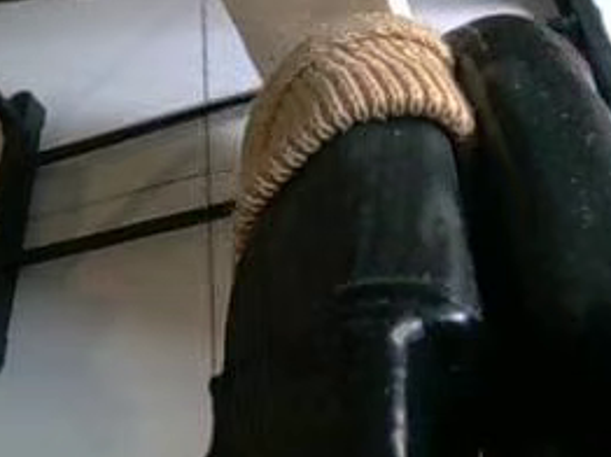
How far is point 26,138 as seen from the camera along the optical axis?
113.3 centimetres

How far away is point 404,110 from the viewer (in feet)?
0.24

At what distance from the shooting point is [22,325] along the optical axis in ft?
3.34

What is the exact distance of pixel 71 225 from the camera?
1.10 meters

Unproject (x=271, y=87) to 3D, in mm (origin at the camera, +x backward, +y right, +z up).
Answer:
(-82, -3, 13)

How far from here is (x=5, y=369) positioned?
985mm

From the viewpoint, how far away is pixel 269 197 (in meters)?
0.07

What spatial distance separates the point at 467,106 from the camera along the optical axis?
77 mm

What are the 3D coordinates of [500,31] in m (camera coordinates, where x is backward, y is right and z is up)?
(-0.083, 0.018, 0.018)

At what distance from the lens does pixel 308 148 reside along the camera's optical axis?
0.07 meters

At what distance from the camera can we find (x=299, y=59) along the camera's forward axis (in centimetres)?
8.0
